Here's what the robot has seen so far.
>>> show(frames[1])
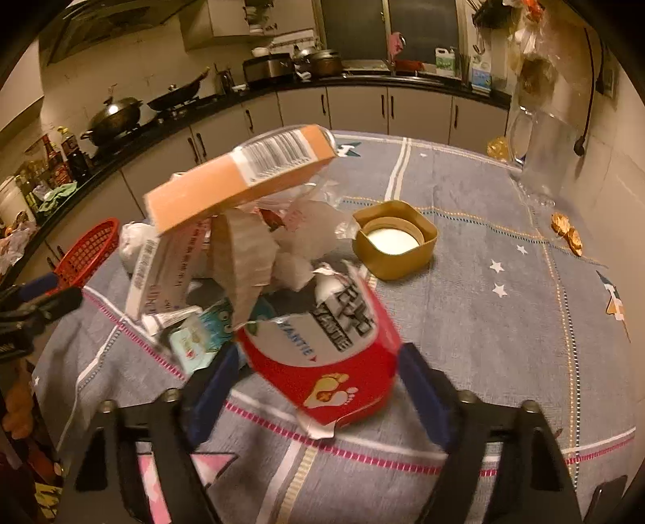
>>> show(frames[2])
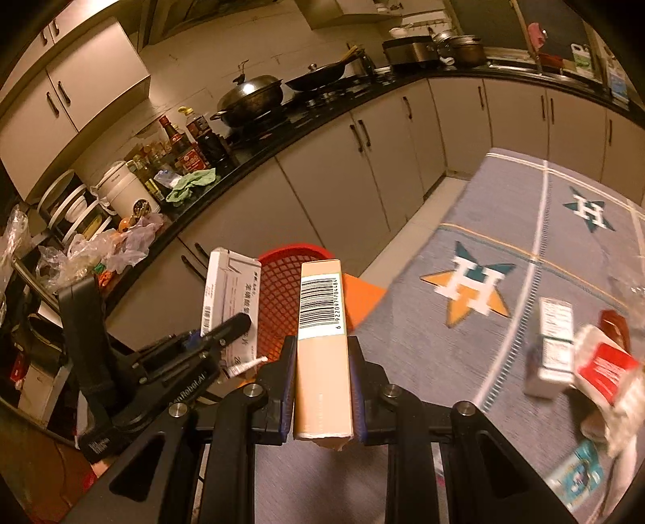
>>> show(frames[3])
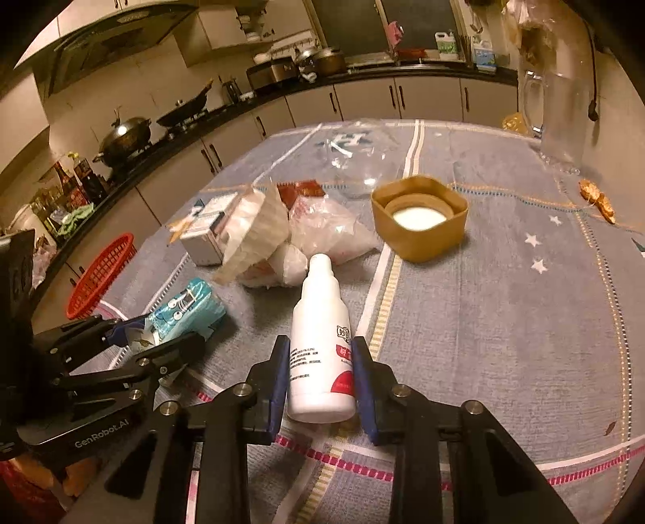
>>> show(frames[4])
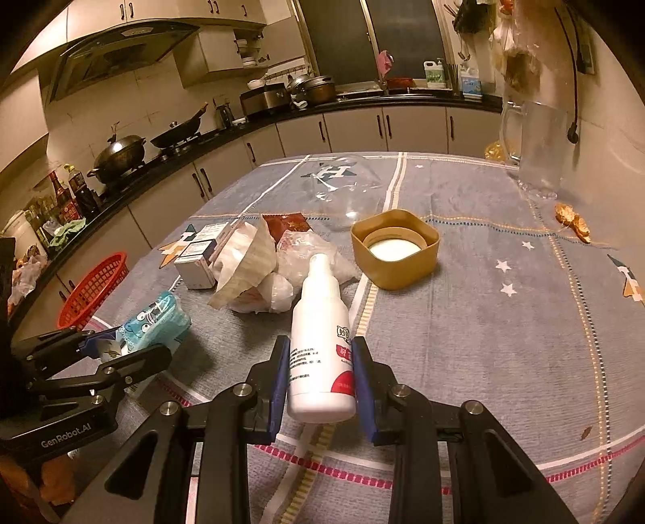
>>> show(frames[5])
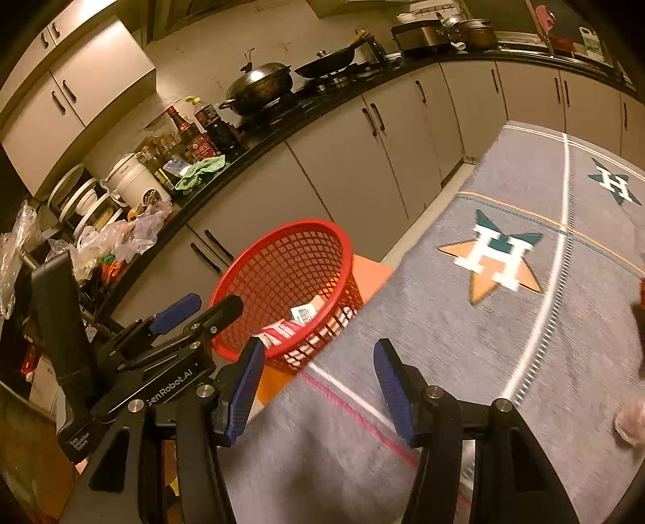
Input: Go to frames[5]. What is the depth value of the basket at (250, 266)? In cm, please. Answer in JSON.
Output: {"result_cm": 37.4}
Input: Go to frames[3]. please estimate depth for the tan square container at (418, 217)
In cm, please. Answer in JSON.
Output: {"result_cm": 19.4}
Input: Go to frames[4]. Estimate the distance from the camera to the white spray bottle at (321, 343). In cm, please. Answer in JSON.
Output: {"result_cm": 10.6}
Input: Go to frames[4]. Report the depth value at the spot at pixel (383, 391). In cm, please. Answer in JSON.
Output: {"result_cm": 7.9}
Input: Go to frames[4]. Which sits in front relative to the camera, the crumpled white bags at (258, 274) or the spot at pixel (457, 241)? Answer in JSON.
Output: {"result": "crumpled white bags at (258, 274)"}
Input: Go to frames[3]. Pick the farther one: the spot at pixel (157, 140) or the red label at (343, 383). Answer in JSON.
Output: {"result": "spot at pixel (157, 140)"}
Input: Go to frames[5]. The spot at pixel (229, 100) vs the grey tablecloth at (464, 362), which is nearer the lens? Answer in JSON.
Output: {"result": "grey tablecloth at (464, 362)"}
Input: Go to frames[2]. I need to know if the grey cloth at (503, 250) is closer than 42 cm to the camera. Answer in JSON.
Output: {"result": true}
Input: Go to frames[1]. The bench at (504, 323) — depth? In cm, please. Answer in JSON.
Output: {"result_cm": 15.7}
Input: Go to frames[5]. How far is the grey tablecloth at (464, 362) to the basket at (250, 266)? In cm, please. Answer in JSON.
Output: {"result_cm": 31.8}
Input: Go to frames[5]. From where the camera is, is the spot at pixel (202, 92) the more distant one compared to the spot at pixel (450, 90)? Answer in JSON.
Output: {"result": false}
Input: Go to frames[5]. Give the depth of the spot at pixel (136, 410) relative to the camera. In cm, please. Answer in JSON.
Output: {"result_cm": 5.7}
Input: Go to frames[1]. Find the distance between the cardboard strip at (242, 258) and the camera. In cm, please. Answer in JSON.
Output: {"result_cm": 12.0}
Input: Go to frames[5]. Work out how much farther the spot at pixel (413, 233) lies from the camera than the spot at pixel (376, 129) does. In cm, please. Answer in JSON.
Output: {"result_cm": 35.6}
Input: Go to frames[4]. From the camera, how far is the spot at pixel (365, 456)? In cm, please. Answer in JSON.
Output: {"result_cm": 10.6}
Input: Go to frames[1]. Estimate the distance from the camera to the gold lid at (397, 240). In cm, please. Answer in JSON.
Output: {"result_cm": 22.5}
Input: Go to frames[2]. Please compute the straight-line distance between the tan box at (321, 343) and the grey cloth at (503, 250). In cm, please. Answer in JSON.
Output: {"result_cm": 25.2}
